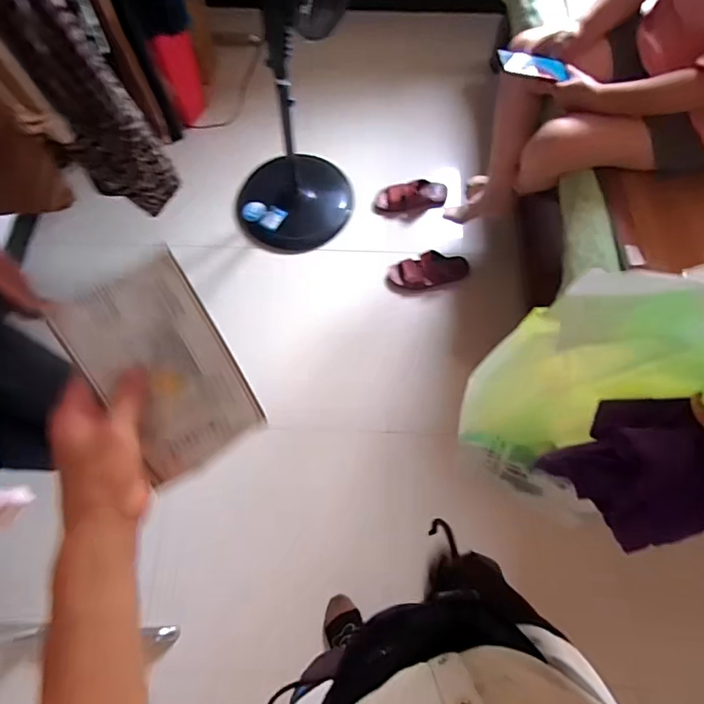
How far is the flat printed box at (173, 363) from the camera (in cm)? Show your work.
Endpoints: (106, 282), (212, 458)
Real span ≈ 15.9 cm
Span in pixels = √((212 - 106)² + (458 - 282)²) = 205 px
Focal length ≈ 480 px
Distance from the camera = focal length · real span / span in pixels = 480 · 15.9 / 205 = 37.2 cm
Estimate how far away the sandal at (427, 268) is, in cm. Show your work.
Endpoints: (388, 284), (466, 259)
Real span ≈ 25.4 cm
Span in pixels = √((466 - 388)² + (284 - 259)²) = 82 px
Distance from the camera = focal length · real span / span in pixels = 480 · 25.4 / 82 = 148.7 cm
